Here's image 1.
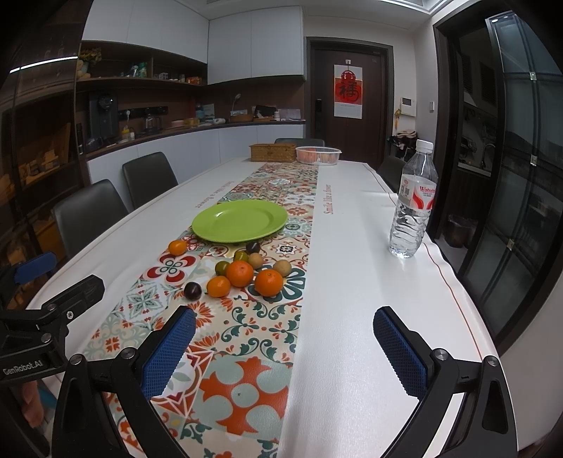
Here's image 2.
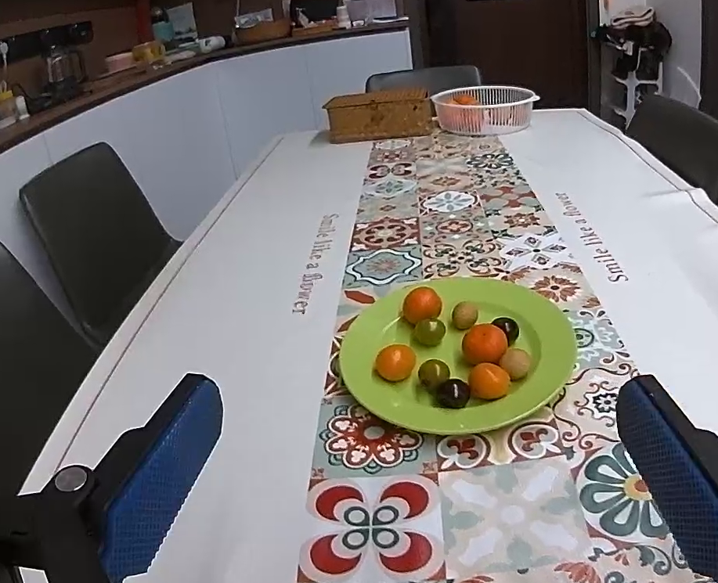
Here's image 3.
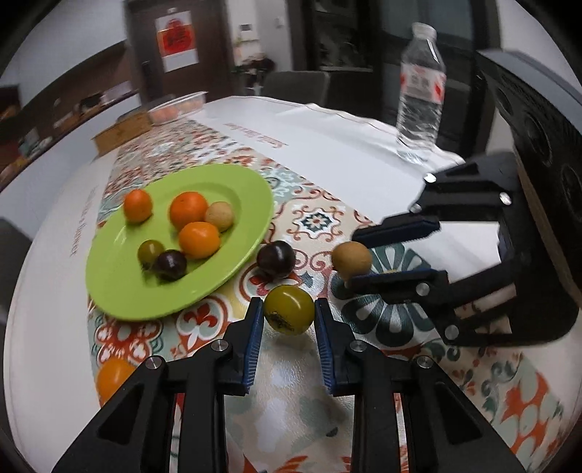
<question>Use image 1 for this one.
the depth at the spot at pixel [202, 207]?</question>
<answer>61.1 cm</answer>
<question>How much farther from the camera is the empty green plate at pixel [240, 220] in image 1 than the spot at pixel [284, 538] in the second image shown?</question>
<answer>19.1 cm</answer>
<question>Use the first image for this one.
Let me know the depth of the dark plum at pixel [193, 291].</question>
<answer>28.9 cm</answer>
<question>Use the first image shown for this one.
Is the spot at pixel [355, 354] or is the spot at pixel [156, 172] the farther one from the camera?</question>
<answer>the spot at pixel [156, 172]</answer>
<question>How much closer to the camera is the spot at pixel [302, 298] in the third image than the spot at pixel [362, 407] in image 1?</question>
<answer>4.6 cm</answer>
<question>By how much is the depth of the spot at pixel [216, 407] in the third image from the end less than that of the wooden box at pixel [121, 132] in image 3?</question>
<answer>46.5 cm</answer>
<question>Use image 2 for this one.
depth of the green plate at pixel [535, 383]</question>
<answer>38.9 cm</answer>
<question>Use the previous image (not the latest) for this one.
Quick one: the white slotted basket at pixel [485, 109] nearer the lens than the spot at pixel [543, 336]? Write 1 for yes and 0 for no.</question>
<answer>0</answer>
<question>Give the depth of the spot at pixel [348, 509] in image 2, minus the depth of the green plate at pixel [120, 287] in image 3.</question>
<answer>18.1 cm</answer>
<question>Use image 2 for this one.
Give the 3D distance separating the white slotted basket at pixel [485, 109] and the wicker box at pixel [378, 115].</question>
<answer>26.6 cm</answer>
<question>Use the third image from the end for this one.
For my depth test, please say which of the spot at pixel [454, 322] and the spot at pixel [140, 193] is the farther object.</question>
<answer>the spot at pixel [140, 193]</answer>
